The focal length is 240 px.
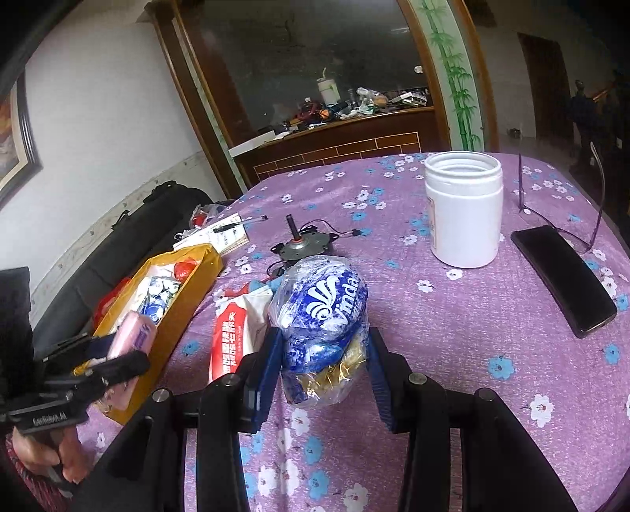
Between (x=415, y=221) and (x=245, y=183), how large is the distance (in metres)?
1.480

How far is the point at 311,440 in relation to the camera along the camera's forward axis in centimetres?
14.7

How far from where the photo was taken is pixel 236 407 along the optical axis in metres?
0.069

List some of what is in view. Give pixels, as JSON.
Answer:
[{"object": "black phone", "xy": [562, 276]}]

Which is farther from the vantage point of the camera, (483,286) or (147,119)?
(147,119)

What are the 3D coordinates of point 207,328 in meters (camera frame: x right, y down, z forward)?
(-0.148, 0.075, 0.285)

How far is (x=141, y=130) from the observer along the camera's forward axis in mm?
1121

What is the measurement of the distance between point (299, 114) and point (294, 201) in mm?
931

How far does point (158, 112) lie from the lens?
3.902 ft

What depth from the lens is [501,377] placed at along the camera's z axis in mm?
132

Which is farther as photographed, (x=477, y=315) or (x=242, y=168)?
(x=242, y=168)

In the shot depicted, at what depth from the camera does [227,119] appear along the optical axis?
125.0 centimetres

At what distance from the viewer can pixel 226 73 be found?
3.668 ft

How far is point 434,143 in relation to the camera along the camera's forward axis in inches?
35.86

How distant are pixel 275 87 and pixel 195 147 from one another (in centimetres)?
85.3

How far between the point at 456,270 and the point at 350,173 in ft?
1.275

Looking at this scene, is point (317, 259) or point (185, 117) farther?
point (185, 117)

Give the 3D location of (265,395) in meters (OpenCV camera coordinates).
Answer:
(-0.020, 0.045, 0.078)
